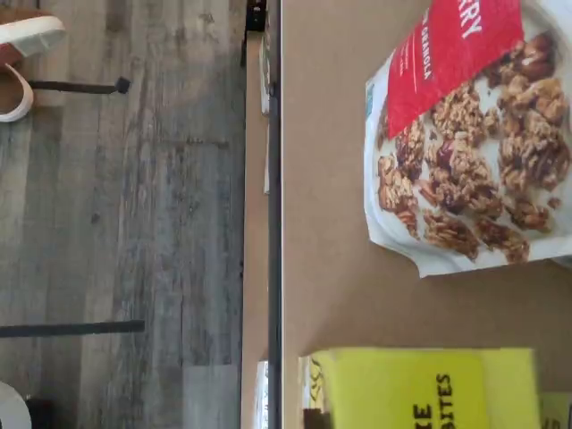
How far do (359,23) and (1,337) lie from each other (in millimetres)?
873

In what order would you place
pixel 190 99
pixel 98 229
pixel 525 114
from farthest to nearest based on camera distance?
pixel 190 99 > pixel 98 229 > pixel 525 114

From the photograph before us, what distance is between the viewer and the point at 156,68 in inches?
43.54

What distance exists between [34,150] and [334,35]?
87.4 centimetres

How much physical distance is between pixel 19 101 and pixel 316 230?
91.1cm

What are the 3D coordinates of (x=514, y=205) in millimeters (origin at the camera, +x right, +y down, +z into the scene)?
(79, -7, 195)

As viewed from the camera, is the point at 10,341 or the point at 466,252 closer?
the point at 466,252

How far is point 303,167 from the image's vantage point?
299mm

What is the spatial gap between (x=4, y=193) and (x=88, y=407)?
1.372 feet

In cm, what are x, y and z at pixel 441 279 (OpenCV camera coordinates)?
(7.9, 3.0, 29.0)

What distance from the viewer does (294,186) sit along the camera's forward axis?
0.296m

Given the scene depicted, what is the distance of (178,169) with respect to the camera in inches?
41.48

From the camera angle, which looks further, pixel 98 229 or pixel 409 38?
pixel 98 229

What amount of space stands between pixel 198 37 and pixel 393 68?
95.9cm

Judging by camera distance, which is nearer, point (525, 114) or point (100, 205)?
point (525, 114)

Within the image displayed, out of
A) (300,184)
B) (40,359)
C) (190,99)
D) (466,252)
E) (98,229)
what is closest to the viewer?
(466,252)

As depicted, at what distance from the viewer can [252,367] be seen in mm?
905

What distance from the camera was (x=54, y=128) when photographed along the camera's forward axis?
3.425ft

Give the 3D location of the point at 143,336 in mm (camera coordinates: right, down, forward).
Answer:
(-267, 199, 963)

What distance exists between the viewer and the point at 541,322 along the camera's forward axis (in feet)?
0.956

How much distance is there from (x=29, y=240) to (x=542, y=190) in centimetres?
97.8

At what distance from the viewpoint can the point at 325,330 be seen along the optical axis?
27.7 centimetres

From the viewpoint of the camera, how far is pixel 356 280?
285mm
